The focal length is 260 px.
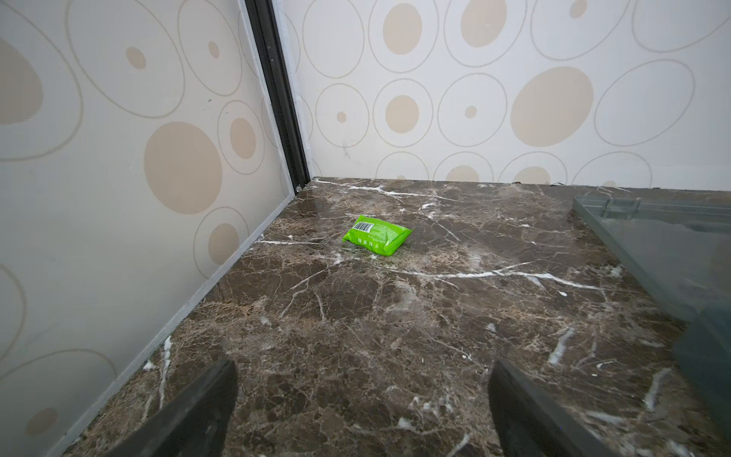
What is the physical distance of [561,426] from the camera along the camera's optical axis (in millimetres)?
64

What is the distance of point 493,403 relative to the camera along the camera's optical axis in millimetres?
92

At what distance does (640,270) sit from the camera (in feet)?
0.76

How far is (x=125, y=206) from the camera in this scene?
0.26m

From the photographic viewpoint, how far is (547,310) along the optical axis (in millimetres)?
230

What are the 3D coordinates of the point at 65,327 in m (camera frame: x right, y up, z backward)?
(-0.262, -0.082, -0.225)

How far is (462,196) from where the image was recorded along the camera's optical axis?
398 mm

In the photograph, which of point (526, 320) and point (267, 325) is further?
point (267, 325)

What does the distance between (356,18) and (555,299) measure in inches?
17.27

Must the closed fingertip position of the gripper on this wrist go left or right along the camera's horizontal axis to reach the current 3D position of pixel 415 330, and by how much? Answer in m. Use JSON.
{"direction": "right", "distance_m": 0.047}

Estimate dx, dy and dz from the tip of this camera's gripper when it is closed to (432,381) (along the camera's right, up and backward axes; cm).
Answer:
(5.3, -5.7, -9.9)

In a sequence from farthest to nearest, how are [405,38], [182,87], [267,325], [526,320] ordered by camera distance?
1. [405,38]
2. [182,87]
3. [267,325]
4. [526,320]

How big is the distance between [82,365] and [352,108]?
462 mm

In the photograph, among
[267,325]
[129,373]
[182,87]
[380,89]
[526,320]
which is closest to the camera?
[526,320]

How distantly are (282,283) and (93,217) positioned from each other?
0.18 meters

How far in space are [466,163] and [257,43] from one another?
15.65 inches

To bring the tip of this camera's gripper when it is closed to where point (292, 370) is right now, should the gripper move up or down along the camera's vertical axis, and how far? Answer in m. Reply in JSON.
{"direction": "down", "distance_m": 0.058}

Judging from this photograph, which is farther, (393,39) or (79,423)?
(393,39)

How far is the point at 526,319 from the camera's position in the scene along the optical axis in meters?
0.23

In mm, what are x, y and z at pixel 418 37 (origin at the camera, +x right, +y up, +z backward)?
(83, 269, -388)

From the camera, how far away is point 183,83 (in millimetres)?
313

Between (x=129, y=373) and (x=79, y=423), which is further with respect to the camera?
(x=129, y=373)

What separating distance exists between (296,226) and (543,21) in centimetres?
42.7

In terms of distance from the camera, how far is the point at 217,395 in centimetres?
8.2

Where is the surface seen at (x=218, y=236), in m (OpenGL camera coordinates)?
(-0.213, -0.012, -0.378)

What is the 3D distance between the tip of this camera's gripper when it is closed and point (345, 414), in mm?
114

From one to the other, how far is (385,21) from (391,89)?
0.287 feet
